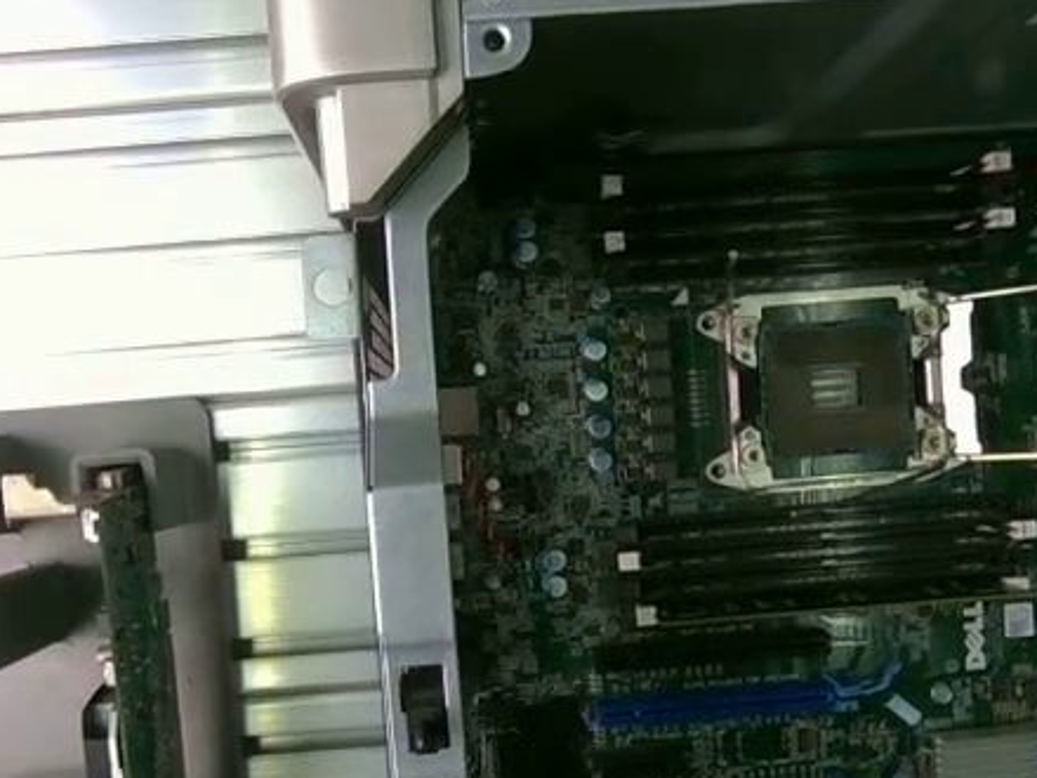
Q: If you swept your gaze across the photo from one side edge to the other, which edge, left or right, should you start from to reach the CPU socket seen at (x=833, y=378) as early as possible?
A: right
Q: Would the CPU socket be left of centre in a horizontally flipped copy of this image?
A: yes
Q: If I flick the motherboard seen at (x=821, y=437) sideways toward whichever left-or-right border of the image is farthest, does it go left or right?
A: left
